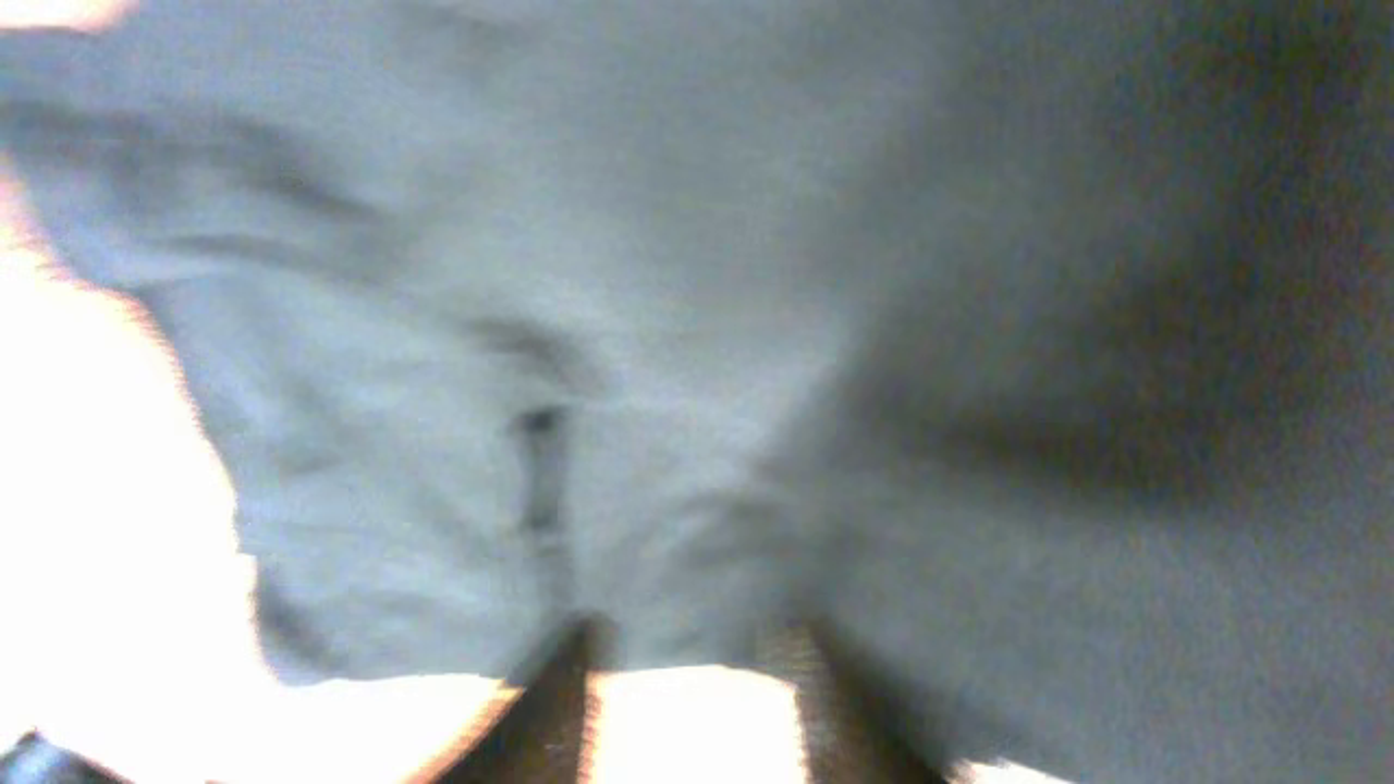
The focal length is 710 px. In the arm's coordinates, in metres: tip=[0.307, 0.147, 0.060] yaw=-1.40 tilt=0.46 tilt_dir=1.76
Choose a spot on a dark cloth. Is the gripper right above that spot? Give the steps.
Dark cloth: at (922, 264)
Spot straight below the gripper: (836, 429)
Gap right in the image: about 0.013 m
Gap up in the image: about 0.037 m
Image right, in the arm's axes = (cos(yaw), sin(yaw)) = (cos(-1.40), sin(-1.40)) = (0.170, -0.985)
Image up, in the arm's axes = (-sin(yaw), cos(yaw)) = (0.985, 0.170)
Move = gap right * image right + gap up * image up = 0.013 * (0.170, -0.985) + 0.037 * (0.985, 0.170) = (0.039, -0.007) m
Goal = tip + move = (0.307, 0.147) + (0.039, -0.007) = (0.346, 0.140) m
Length of the move = sqrt(0.039^2 + (-0.007)^2) = 0.040 m
Lined up (within 0.02 m)? 0.040 >= 0.02, so no
